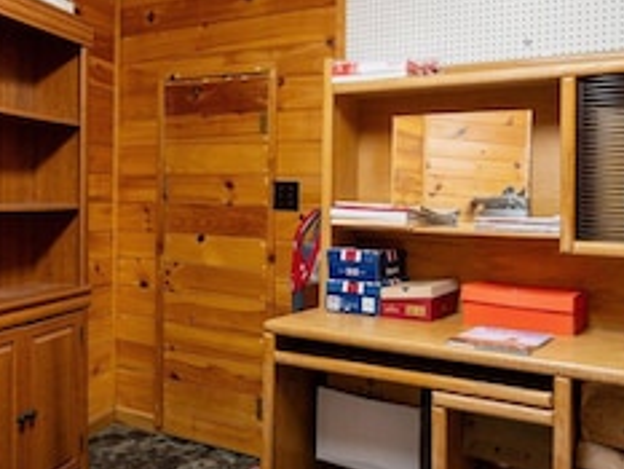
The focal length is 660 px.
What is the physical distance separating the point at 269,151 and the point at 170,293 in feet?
2.88

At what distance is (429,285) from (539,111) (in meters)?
0.73

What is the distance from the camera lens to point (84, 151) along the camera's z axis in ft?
8.74

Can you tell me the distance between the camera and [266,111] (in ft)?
9.82

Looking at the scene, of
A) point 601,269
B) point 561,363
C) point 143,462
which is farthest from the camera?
point 143,462

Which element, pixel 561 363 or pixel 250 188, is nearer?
pixel 561 363

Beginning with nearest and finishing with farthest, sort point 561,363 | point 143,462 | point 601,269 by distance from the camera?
1. point 561,363
2. point 601,269
3. point 143,462

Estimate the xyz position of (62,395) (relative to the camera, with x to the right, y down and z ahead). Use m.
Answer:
(-0.96, 0.61, 2.50)

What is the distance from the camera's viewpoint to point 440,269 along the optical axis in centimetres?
262

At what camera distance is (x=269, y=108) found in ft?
9.77

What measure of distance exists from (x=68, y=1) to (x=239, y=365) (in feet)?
5.65

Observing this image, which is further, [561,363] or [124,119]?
[124,119]

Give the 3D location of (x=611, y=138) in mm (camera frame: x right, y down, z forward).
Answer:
(915, -298, 2085)

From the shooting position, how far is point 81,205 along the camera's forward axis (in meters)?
2.67

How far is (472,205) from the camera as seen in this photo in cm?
248

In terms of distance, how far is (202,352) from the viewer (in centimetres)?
317

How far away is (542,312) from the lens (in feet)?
7.11

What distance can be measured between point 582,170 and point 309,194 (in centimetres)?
118

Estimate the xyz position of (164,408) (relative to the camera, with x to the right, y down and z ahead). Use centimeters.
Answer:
(-73, 86, 325)

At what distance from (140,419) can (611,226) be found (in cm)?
238

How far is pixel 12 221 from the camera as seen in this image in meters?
2.72

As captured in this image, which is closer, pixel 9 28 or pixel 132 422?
pixel 9 28

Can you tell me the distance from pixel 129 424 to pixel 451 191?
2018 mm
